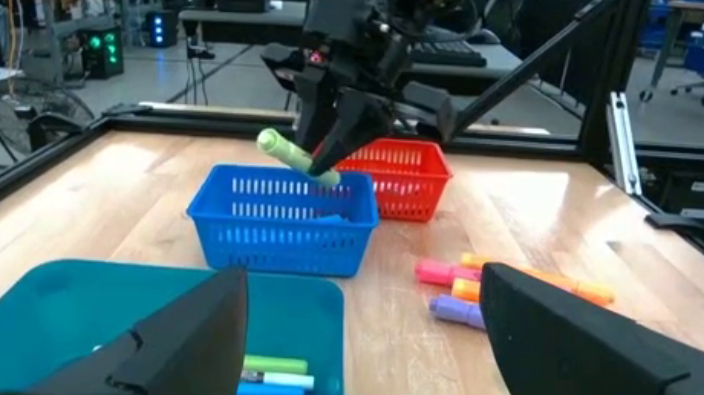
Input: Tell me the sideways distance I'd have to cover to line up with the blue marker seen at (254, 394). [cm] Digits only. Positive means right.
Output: -4.6
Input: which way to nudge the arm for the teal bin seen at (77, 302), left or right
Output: left
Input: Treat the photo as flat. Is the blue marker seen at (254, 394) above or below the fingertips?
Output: below
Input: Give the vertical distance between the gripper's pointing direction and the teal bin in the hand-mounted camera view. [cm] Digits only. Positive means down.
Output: 11.6
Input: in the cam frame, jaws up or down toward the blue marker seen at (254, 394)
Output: down
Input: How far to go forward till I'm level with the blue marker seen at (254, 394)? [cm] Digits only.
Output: 13.6
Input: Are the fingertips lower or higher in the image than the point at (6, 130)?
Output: lower
